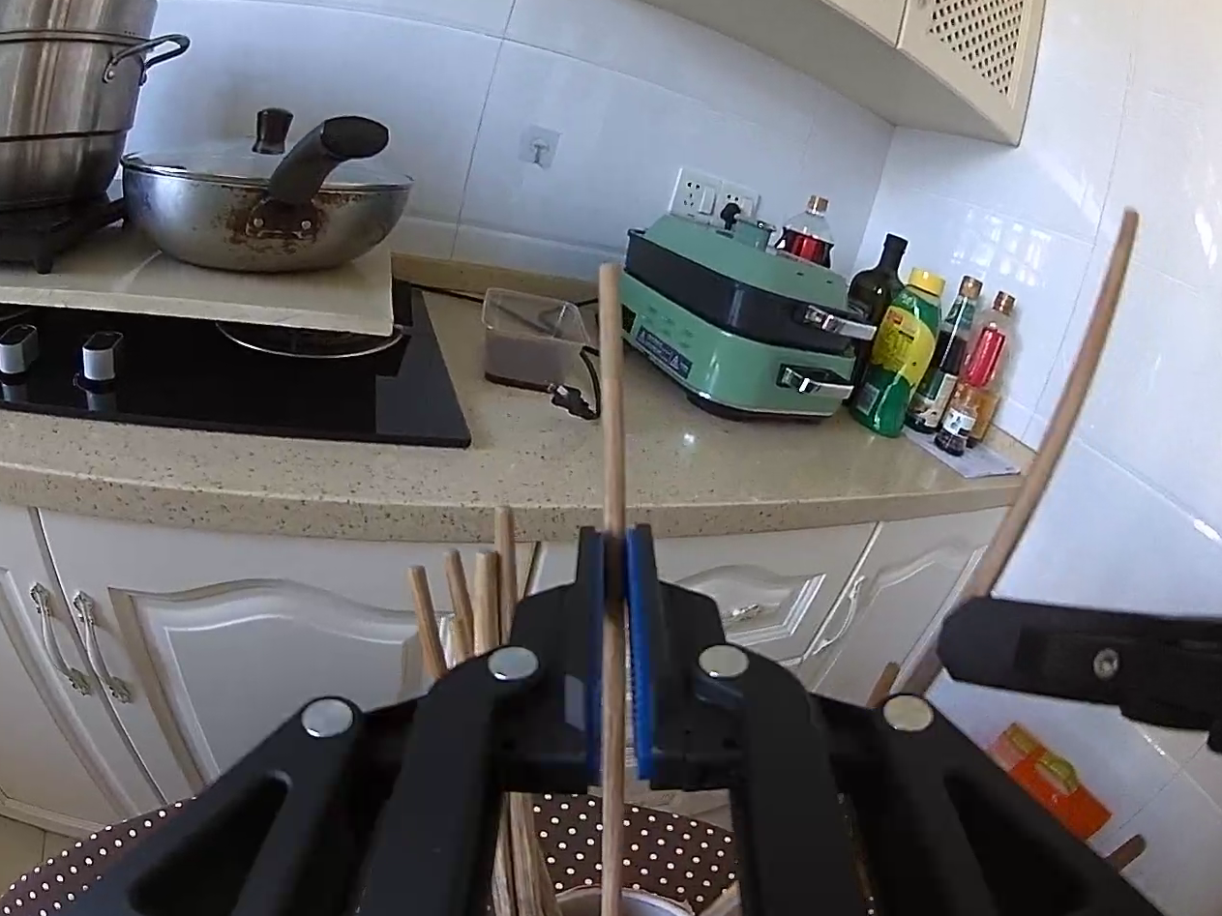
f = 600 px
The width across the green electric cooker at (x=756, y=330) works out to 18.9 centimetres.
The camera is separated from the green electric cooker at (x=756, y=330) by 62.4 centimetres.
